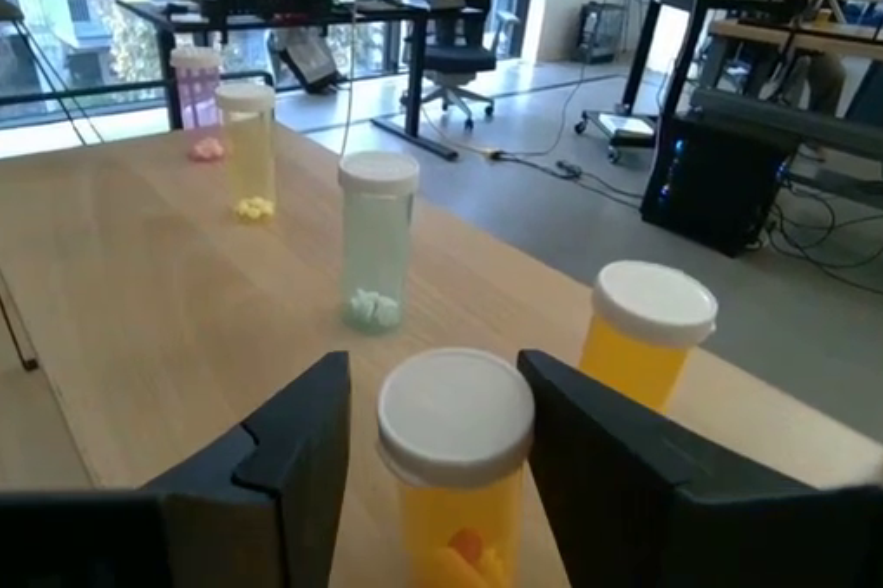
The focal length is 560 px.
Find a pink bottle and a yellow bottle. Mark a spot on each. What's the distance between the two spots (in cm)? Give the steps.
Pink bottle: at (195, 61), depth ≈ 30.4 cm
Yellow bottle: at (653, 318), depth ≈ 11.9 cm
Offset across the image ≈ 20.5 cm
Depth offset = 30.4 − 11.9 = 18.5 cm
Straight-line distance = √(offset across the image² + depth offset²) = √(20.5² + 18.5²) = 27.6 cm
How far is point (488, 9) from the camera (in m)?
3.06
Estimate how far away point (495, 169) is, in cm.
298.6
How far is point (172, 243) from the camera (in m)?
0.25
